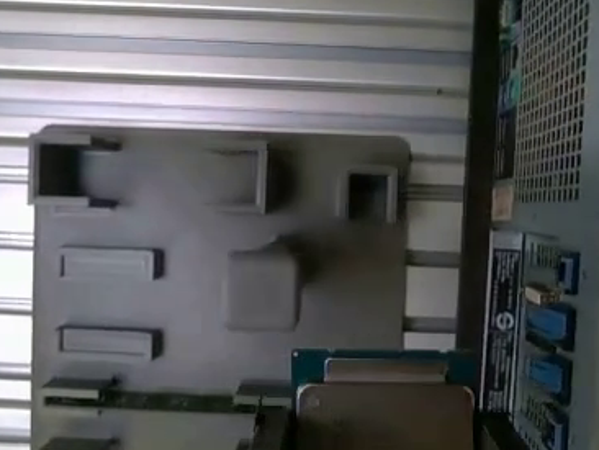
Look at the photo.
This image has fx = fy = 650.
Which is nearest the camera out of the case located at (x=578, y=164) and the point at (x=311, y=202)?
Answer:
The case located at (x=578, y=164) is nearer.
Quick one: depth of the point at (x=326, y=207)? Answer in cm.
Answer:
I'd say 37.7 cm.
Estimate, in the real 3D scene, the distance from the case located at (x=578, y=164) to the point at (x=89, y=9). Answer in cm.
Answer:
Around 29.4 cm.
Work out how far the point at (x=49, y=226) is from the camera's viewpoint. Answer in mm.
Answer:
385 mm or so.
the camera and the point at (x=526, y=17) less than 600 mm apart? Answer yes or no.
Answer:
Yes.
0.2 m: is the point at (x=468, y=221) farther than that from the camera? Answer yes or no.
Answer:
Yes.
